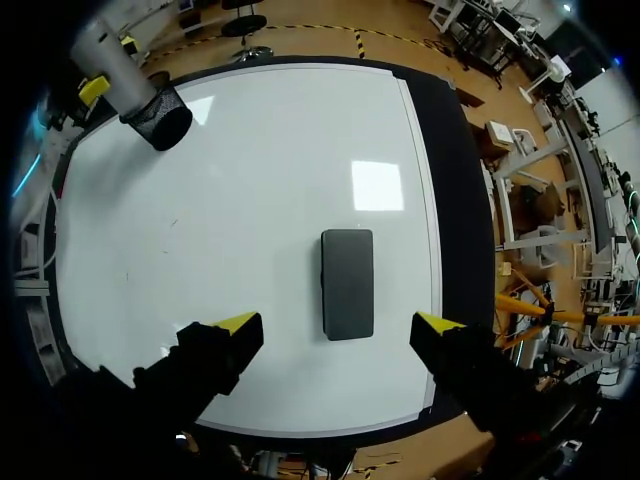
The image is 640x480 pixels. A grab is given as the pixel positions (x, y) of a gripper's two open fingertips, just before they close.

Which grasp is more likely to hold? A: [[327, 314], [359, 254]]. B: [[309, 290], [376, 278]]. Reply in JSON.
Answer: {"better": "B", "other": "too_narrow"}

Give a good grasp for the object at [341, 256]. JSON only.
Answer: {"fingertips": [[311, 285], [374, 282]]}

